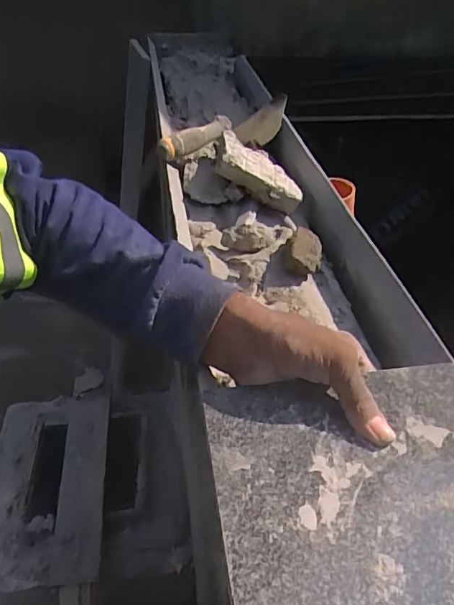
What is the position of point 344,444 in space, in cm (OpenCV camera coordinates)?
(7.9, 9.6, 31.7)

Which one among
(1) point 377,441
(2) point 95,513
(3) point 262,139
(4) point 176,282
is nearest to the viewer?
(1) point 377,441

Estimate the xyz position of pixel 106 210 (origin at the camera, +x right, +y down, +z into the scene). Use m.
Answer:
(-0.100, -0.077, 0.398)

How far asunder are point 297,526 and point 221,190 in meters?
0.450

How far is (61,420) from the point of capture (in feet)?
4.068

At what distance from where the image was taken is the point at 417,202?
55.69 inches

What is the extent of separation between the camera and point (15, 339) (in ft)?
6.099

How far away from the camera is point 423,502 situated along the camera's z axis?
288 mm

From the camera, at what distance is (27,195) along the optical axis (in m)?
0.371

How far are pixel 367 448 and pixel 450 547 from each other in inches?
2.84

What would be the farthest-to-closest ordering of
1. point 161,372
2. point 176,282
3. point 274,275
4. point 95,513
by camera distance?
point 161,372 > point 95,513 > point 274,275 > point 176,282

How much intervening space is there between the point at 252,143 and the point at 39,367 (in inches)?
56.25

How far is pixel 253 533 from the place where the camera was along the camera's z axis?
0.886 feet

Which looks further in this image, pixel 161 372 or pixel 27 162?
pixel 161 372

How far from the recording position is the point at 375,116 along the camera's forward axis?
3.911ft

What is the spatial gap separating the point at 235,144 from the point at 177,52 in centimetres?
61.1

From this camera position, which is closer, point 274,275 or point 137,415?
point 274,275

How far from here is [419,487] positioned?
0.295 m

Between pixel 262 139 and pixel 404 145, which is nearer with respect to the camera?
pixel 262 139

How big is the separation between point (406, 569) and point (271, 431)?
0.368ft

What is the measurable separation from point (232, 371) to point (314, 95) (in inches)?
40.51

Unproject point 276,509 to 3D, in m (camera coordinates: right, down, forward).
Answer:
(0.030, 0.125, 0.282)

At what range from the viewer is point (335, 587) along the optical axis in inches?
9.83
